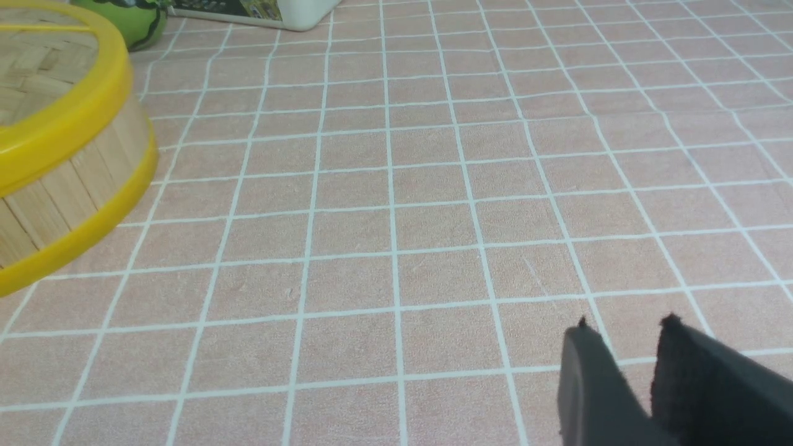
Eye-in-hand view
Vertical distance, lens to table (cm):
21.7
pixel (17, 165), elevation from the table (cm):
6.5
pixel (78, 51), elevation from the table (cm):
8.0
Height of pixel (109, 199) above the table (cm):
1.6
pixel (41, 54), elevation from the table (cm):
8.4
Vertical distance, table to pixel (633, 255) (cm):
0.0
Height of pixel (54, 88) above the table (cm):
7.8
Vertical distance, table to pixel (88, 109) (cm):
6.8
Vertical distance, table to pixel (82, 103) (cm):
7.3
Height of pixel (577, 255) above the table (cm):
0.0
